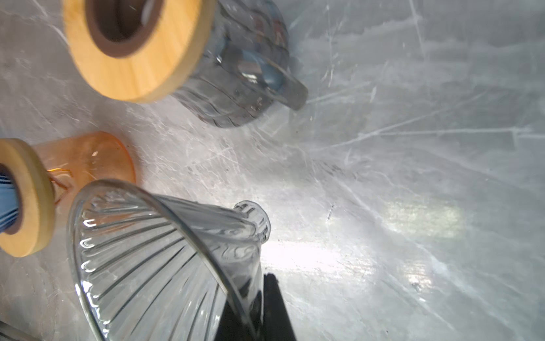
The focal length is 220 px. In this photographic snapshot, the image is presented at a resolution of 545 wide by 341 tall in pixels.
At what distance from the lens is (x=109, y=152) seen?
0.877 feet

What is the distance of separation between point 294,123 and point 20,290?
582 millimetres

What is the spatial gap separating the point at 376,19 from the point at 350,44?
0.023 meters

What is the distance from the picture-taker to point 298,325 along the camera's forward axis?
0.217 meters

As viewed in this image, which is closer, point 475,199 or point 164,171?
point 475,199

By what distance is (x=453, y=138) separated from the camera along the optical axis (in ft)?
0.530

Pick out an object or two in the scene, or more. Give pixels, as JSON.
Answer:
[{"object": "glass funnel", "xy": [156, 258]}]

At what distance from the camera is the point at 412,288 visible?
0.183 m

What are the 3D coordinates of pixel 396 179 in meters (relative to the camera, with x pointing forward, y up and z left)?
(0.176, -0.006, -0.094)

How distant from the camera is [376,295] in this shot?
0.191m

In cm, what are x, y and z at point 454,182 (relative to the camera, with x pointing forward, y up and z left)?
(16.5, -0.7, -12.8)

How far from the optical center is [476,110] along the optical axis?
0.510 ft

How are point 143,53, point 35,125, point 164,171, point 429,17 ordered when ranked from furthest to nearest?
point 35,125 > point 164,171 > point 429,17 > point 143,53

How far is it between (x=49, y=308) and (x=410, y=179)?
1.843 ft

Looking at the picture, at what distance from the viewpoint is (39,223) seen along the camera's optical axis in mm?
171

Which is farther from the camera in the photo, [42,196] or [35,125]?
[35,125]

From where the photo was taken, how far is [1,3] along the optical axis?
31.5 centimetres

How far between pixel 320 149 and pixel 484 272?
0.450 feet
